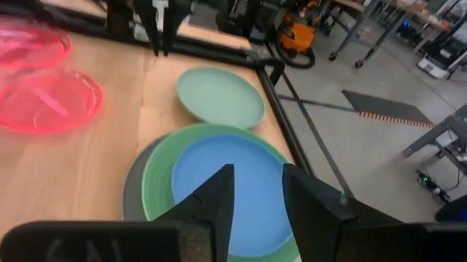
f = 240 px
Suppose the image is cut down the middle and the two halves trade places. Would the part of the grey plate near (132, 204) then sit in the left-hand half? no
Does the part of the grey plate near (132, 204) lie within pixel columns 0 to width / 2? yes
